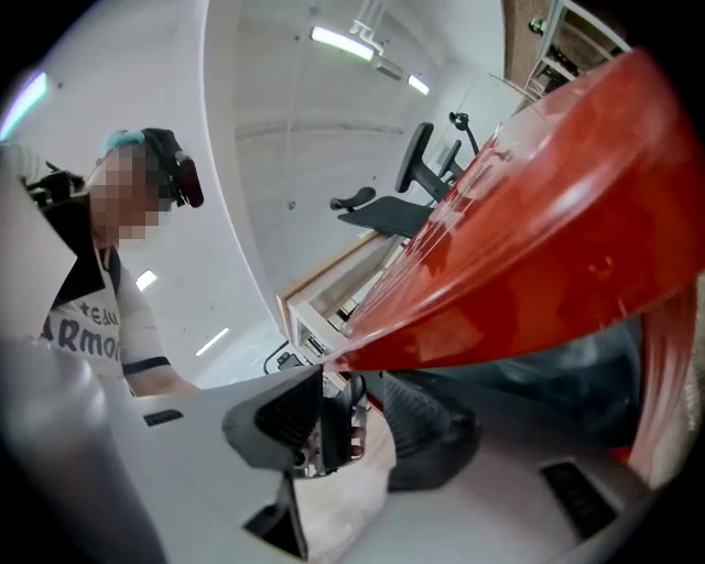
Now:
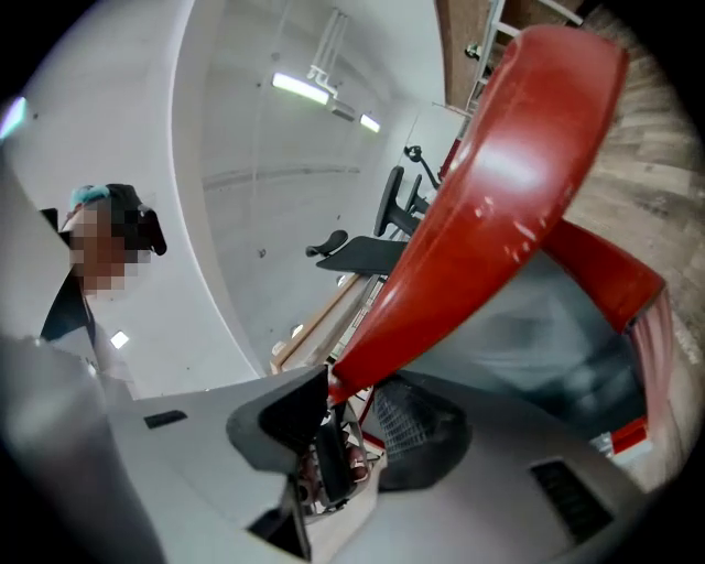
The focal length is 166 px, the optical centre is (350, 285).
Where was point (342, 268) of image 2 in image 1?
[363, 223]
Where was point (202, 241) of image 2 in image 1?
[232, 189]
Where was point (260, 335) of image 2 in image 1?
[282, 284]
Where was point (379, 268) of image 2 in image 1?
[401, 228]
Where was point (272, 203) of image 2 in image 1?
[306, 156]
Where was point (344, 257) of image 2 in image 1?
[367, 213]
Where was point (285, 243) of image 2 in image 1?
[316, 199]
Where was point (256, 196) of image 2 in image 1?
[290, 148]
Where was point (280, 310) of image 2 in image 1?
[304, 264]
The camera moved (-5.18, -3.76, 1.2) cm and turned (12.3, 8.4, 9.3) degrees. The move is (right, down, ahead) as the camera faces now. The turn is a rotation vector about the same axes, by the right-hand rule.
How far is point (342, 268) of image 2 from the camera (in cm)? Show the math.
Match in image 1: (363, 223)
Lens distortion: small
Without the rotation = (363, 223) rotated by (-12.3, -8.4, -9.3) degrees = (332, 262)
Parallax in x = 332 - 342 = -10 px
Pixels from centre = 332 - 350 = -18 px
Depth = (focal length * move right - pixels from centre * move ahead) / parallax = (166 * (-5.18) - (-18) * 1.2) / (-10) = (-859.88 - (-21.6)) / (-10) = -838.28 / (-10) = 83.8 cm
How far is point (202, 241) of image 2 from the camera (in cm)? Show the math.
Match in image 1: (232, 189)
Lens distortion: too large to triangulate
Estimated depth ~ 120.5 cm
